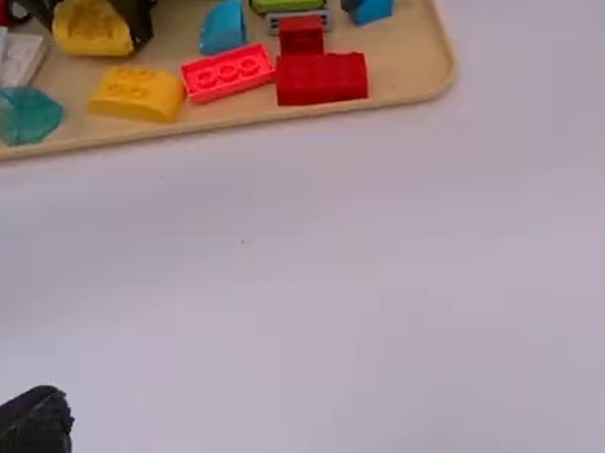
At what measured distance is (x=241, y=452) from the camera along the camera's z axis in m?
0.325

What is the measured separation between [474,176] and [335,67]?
12.4 cm

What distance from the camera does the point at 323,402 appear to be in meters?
0.334

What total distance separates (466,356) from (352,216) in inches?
4.42

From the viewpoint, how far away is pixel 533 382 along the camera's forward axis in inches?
13.01

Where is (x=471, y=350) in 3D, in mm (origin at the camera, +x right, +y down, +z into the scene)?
(96, 71, 342)

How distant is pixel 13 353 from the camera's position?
1.182 ft

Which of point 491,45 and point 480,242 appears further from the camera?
point 491,45

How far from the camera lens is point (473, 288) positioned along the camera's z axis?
14.18 inches

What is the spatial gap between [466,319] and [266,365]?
0.119 meters

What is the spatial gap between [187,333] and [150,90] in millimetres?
172

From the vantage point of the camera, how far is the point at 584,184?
392 mm

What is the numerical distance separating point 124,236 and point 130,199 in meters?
0.028

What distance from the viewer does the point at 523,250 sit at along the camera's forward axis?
370 millimetres

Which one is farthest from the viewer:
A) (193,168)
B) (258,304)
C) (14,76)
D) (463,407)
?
(14,76)

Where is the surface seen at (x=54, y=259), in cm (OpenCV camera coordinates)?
(-15.2, 2.0, 38.8)

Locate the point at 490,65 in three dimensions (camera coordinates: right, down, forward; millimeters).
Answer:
(143, -123, 448)

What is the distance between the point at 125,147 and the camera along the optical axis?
1.403 feet

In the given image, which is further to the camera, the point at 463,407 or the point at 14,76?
the point at 14,76

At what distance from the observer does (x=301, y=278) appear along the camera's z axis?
0.371 metres

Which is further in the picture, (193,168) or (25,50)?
(25,50)

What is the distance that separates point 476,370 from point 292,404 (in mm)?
104

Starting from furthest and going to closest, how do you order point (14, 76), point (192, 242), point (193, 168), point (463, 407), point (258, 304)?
point (14, 76)
point (193, 168)
point (192, 242)
point (258, 304)
point (463, 407)
